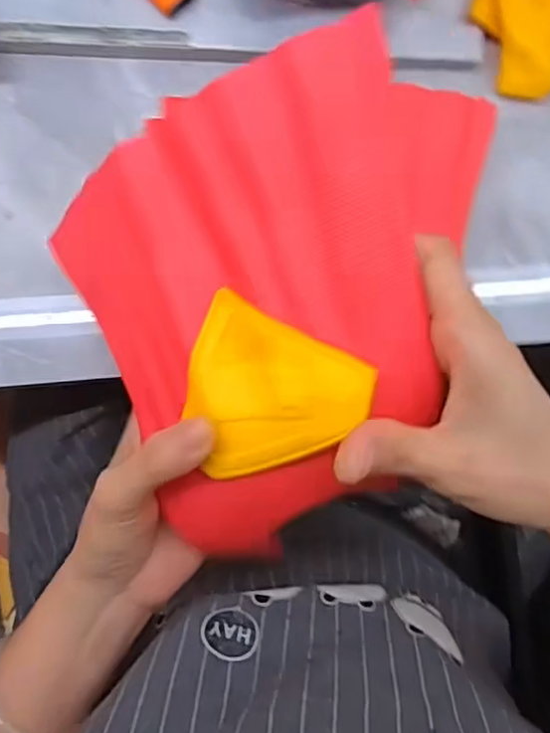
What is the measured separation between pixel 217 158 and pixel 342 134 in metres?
0.050

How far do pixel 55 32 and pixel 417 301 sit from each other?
0.278 m

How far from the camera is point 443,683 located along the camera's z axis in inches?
10.81

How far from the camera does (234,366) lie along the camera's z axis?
24.3 cm

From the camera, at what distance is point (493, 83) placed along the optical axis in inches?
15.55

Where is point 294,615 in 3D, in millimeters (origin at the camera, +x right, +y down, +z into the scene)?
(10, 124, 313)

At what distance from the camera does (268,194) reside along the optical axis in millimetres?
238

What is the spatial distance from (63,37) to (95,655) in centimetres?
34.4

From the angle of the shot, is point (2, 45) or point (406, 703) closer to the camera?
point (406, 703)

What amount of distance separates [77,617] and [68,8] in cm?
34.0

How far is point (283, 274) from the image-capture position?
0.243 metres

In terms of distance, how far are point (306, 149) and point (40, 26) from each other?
0.228 metres

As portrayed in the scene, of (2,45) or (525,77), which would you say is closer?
(2,45)

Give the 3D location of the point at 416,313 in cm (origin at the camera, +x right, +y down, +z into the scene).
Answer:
(5.6, -2.2, 24.8)

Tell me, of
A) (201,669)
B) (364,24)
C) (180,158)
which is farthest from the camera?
(201,669)

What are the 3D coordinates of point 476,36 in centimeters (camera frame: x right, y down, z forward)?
(12.7, -21.0, 38.7)

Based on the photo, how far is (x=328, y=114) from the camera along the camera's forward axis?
228mm

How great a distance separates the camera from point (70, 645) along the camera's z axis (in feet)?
0.972

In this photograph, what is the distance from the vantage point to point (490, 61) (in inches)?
15.37

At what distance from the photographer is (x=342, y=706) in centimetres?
25.4

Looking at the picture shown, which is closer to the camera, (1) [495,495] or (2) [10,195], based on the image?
(1) [495,495]

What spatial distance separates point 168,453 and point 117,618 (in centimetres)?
10.7

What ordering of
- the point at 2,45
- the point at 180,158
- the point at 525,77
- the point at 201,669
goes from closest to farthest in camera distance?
1. the point at 180,158
2. the point at 201,669
3. the point at 2,45
4. the point at 525,77
